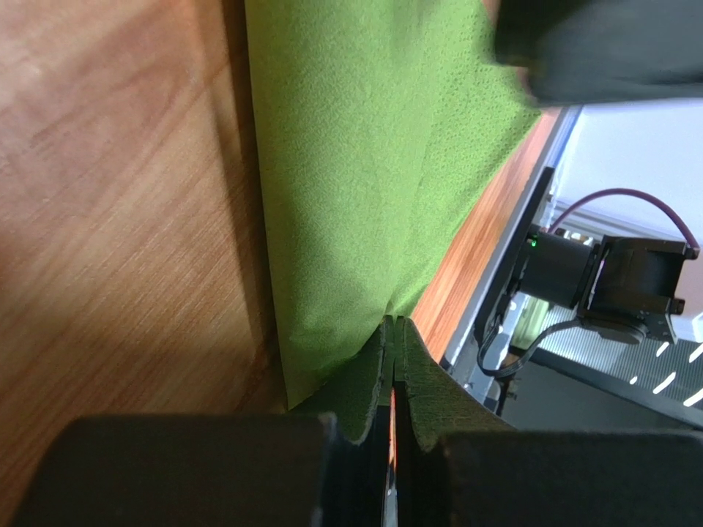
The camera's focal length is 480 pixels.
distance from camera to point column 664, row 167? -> approx. 24.8 in
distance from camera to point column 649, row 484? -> approx. 1.1 in
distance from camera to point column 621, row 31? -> approx. 2.2 in
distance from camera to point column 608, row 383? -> approx. 149.3 in
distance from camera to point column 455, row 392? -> approx. 3.4 in
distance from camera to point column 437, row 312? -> approx. 9.8 in
